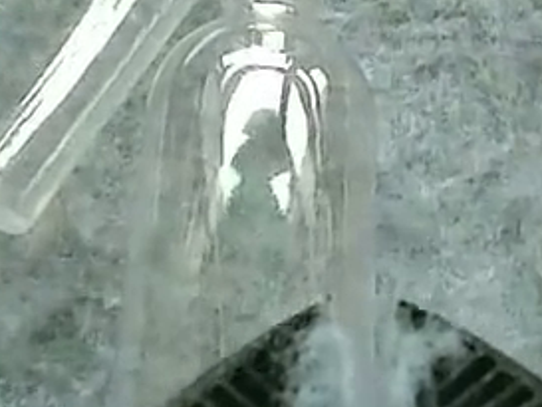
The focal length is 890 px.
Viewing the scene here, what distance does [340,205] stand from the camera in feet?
0.59

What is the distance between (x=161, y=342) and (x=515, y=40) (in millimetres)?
100

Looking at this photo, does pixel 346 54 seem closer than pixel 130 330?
No

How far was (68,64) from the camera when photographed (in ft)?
0.55

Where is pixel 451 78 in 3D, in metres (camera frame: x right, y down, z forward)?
(0.039, -0.027, 0.191)

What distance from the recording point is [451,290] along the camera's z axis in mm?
173

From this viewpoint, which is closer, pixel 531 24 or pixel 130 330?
pixel 130 330

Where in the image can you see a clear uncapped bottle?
(251, 169)

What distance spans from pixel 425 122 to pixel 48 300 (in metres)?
0.08

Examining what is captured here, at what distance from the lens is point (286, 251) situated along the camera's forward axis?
174 millimetres

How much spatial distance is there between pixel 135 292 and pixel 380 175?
2.10 inches

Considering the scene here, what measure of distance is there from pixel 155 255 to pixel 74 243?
0.02 metres

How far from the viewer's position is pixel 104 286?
0.578ft

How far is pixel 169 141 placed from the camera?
186 millimetres

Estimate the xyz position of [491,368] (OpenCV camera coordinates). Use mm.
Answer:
(29, 22, 115)

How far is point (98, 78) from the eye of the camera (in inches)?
6.82

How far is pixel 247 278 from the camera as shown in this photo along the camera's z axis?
17.3 cm
